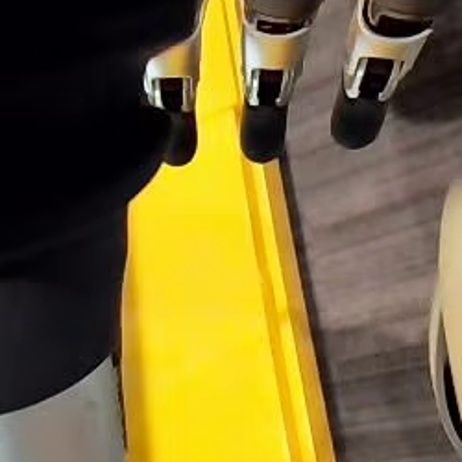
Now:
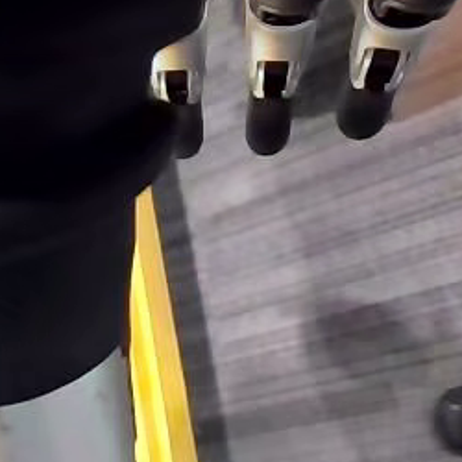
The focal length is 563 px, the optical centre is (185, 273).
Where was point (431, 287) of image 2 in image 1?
out of view
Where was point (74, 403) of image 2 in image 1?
on the gripper
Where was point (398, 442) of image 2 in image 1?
out of view
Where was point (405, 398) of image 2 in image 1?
out of view
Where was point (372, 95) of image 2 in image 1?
on the gripper
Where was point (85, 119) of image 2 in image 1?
on the gripper
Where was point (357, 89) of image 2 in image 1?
on the gripper
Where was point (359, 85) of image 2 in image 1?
on the gripper
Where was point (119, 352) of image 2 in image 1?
on the gripper
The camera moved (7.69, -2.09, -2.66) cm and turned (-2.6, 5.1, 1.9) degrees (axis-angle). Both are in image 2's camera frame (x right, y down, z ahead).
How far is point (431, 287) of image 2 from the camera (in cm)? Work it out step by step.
In image 1: out of view, so can't triangulate
Estimated depth ≈ 58.4 cm
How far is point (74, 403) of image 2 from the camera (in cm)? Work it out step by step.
In image 1: it moves with the camera, so can't triangulate
Estimated depth ≈ 6.1 cm
